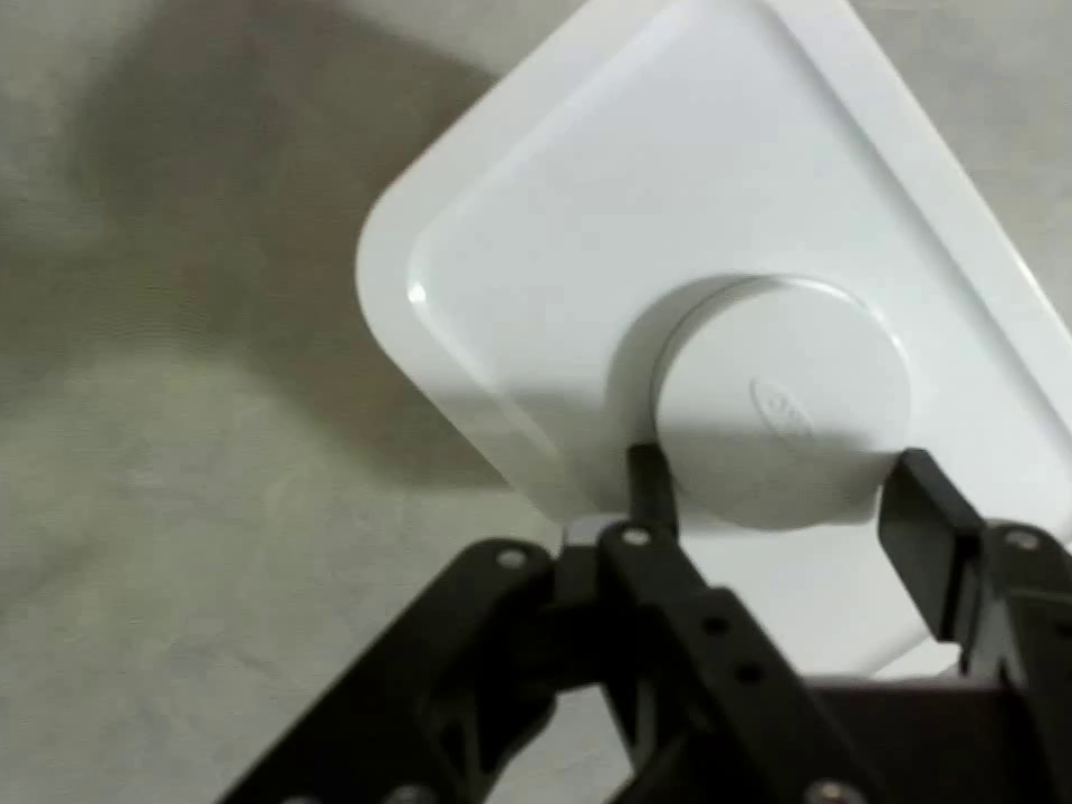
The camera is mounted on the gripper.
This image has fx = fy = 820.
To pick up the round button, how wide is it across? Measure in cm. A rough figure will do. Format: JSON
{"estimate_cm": 5}

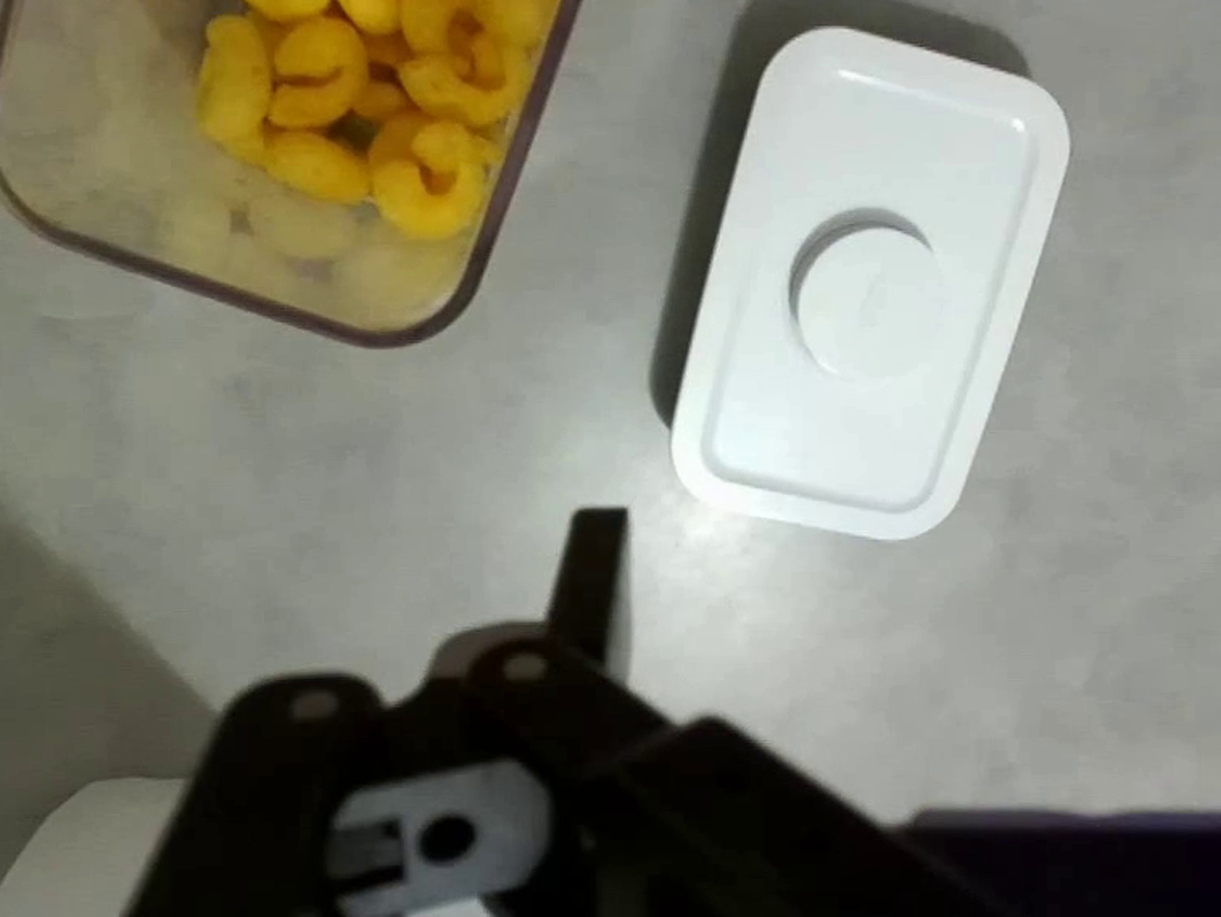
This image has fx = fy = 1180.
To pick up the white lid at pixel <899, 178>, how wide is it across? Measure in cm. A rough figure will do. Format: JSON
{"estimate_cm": 11}

